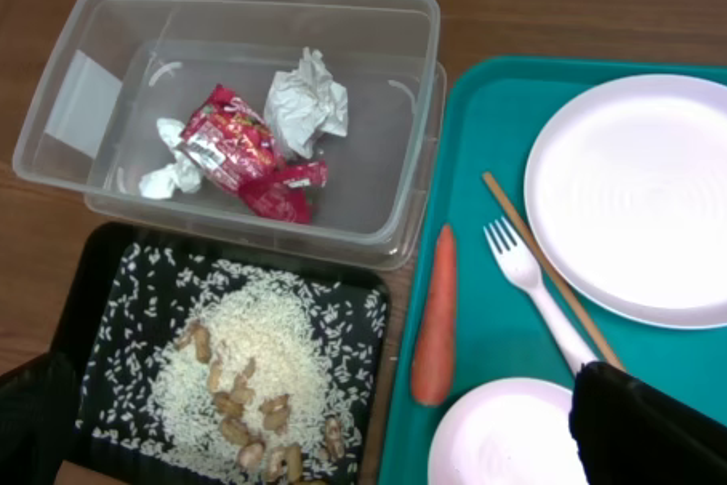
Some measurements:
The arm's lateral step to align the jaws with the white fork at pixel column 514, row 260 is 13.9 cm right.
For the fingers to line up with the plate at pixel column 679, row 205, the hand should shift 25.4 cm right.
Between the orange carrot at pixel column 433, row 364 and the black tray at pixel column 95, row 453, the end-of-arm tool is nearest to the orange carrot.
Looking down the gripper's axis, the fingertips are behind the plate at pixel column 679, row 205 by 26.1 cm.
The forward distance from the fingertips along the approach axis to the white fork at pixel column 514, row 260 is 25.5 cm.
